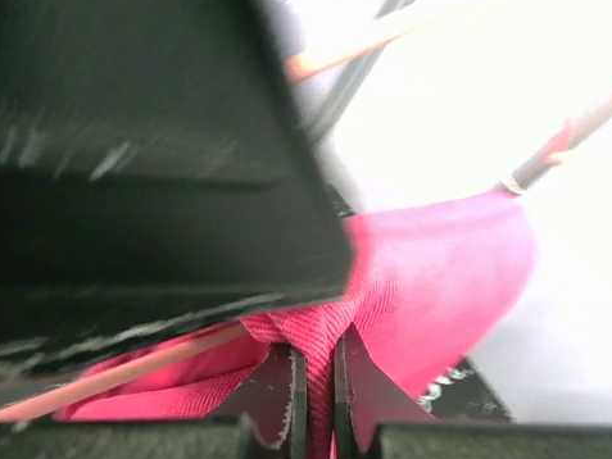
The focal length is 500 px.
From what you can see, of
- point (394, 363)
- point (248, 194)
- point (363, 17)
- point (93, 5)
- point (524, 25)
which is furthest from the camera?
point (363, 17)

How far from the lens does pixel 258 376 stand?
9.7 cm

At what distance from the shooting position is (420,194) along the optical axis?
0.782 meters

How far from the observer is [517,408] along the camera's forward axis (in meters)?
0.737

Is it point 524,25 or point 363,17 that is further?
point 363,17

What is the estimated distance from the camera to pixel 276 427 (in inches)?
2.76

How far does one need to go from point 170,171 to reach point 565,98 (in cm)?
64.6

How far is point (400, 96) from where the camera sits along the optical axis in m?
0.767

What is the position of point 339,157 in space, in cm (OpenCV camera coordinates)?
(5.9, -12.5, 88.8)

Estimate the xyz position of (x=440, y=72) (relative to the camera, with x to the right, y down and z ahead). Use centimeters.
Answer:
(18.9, -22.0, 71.2)

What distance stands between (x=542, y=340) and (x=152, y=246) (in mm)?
728

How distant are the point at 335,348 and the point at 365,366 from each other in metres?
0.014

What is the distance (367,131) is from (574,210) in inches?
13.55

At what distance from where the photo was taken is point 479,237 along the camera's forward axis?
0.213m

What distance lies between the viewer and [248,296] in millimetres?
84

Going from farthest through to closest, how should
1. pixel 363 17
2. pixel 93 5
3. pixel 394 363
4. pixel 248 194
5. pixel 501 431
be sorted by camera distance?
1. pixel 363 17
2. pixel 394 363
3. pixel 248 194
4. pixel 93 5
5. pixel 501 431

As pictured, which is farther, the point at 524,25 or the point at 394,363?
the point at 524,25

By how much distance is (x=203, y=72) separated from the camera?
0.067m

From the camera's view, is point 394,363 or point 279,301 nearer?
point 279,301

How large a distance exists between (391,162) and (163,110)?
0.763 m

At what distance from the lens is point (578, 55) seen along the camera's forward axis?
58.2cm

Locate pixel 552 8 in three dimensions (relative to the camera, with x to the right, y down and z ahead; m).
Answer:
(0.289, -0.259, 0.591)

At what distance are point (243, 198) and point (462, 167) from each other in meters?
0.688
